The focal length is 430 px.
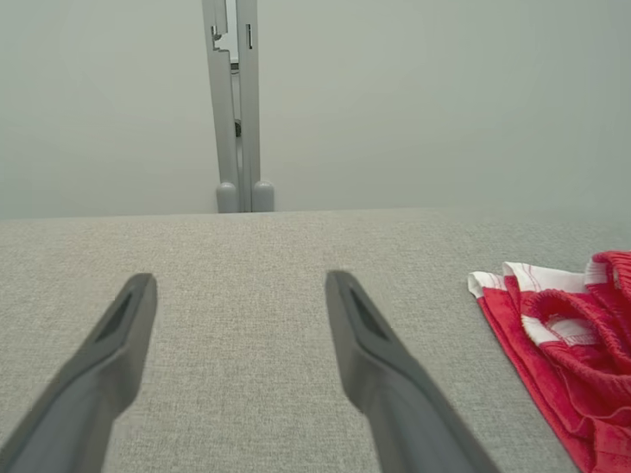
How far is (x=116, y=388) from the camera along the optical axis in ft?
0.244

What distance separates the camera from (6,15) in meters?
0.595

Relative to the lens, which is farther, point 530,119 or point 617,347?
point 530,119

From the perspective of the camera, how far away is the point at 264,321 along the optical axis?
292mm

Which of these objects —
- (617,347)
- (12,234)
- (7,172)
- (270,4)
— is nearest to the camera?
(617,347)

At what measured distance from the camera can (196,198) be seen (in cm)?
80.0

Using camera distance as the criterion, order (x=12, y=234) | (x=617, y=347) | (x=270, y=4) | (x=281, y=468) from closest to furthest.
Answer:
(x=281, y=468) < (x=617, y=347) < (x=12, y=234) < (x=270, y=4)

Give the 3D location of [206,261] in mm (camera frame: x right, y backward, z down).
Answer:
(-92, -353, 21)

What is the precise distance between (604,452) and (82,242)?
0.396 m

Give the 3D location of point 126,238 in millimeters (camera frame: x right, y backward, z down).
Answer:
(-179, -381, 2)

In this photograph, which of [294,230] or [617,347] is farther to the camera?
[294,230]

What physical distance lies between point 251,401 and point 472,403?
0.400 feet

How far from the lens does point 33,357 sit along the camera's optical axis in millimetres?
244

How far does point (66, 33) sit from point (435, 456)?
78.0 centimetres

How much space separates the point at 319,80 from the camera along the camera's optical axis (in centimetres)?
71.6

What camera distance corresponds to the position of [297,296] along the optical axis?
12.55 inches

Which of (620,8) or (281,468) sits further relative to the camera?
(620,8)

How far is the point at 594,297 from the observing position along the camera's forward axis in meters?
0.322

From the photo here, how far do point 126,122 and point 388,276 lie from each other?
57.7 cm

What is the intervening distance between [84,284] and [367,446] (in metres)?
0.238

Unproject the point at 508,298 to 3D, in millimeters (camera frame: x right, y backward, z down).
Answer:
(132, -329, 44)

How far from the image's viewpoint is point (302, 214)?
0.441m

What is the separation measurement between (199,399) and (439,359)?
0.485 ft
